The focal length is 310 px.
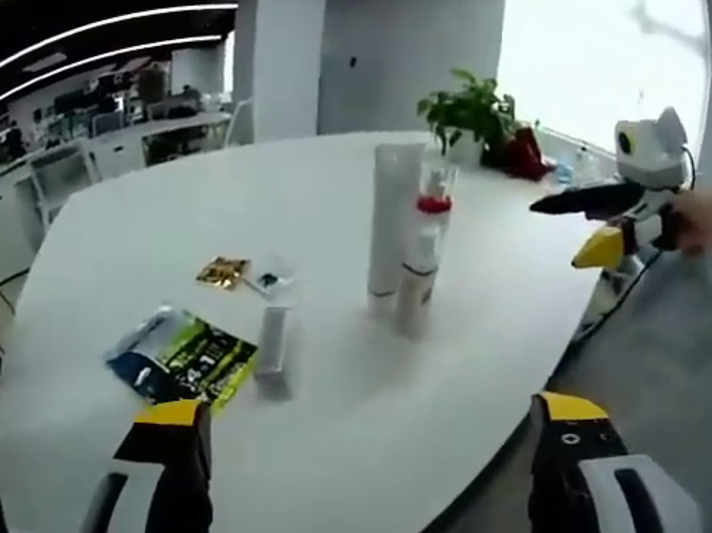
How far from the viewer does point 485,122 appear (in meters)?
0.878

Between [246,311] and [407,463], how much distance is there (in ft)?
0.781

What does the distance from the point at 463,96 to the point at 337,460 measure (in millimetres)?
1087

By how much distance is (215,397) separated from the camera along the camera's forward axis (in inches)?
9.32

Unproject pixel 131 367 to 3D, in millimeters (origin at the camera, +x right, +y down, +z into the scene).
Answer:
(-236, 105, 242)

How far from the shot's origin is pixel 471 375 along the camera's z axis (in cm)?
27.6

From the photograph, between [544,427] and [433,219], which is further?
[433,219]

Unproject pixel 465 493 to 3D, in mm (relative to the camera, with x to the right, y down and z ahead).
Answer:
(82, 177, 176)

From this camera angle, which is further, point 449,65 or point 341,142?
point 449,65

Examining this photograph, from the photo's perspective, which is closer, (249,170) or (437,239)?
(437,239)

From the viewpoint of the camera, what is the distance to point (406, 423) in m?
0.233

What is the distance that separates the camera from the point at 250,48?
7.131 ft

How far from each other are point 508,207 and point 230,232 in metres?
0.633

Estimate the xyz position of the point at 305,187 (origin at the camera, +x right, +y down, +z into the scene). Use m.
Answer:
(-0.119, -0.184, 0.690)

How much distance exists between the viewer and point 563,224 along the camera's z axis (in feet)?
2.089

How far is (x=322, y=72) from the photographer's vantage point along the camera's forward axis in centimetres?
328.9

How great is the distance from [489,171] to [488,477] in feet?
3.333

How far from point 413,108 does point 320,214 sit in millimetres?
2655

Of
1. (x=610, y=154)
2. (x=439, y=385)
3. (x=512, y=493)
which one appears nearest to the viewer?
(x=512, y=493)

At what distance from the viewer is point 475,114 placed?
34.75 inches

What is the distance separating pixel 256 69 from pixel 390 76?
4.453ft

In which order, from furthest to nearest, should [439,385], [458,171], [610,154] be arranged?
1. [610,154]
2. [458,171]
3. [439,385]

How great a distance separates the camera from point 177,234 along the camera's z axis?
47.5 centimetres
